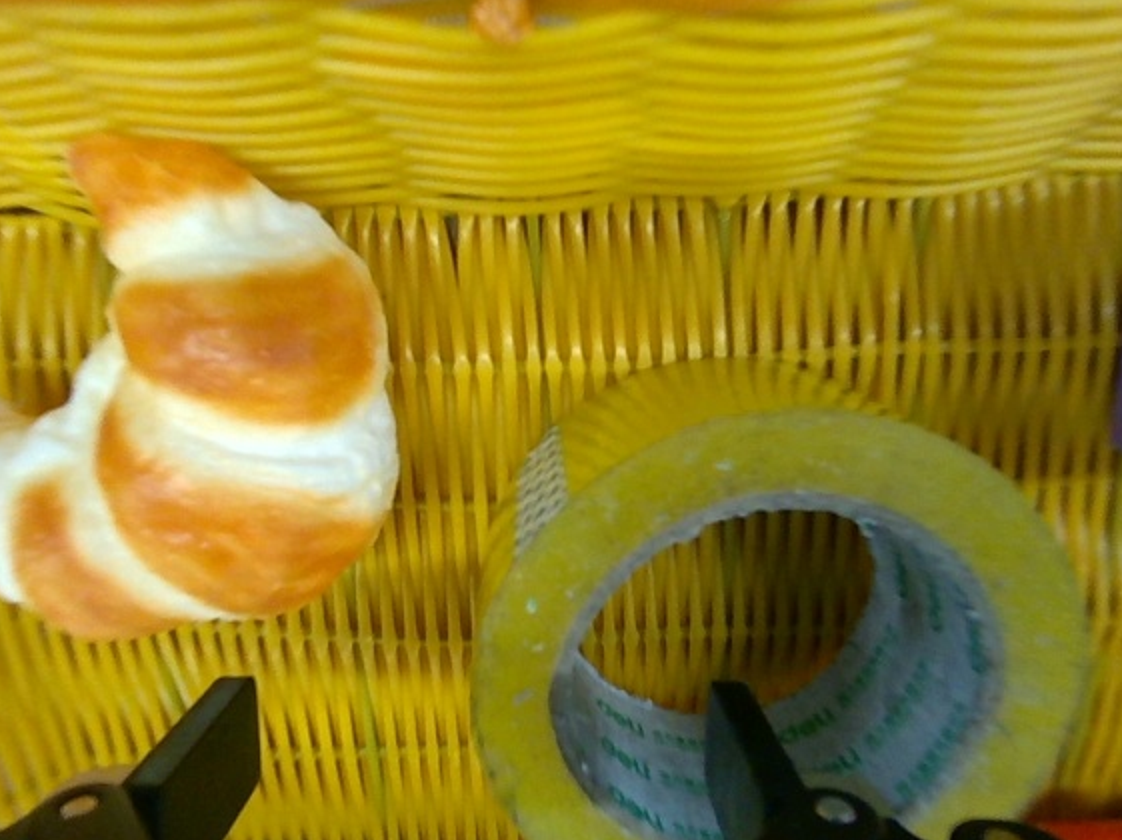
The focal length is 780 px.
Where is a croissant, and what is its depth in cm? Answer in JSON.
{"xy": [185, 427], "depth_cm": 12.7}
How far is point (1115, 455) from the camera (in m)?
0.180
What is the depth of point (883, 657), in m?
0.178
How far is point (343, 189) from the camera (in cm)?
15.4
